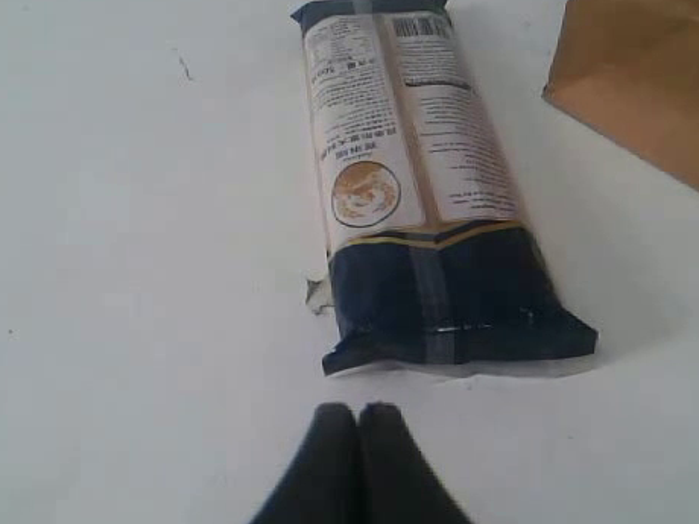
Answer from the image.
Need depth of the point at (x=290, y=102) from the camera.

~0.42 meters.

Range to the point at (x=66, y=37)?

~0.49 meters.

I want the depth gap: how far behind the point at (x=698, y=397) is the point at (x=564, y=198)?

~0.08 meters.

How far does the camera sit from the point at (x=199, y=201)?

~0.36 meters.

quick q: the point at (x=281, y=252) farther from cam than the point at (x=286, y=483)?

Yes.

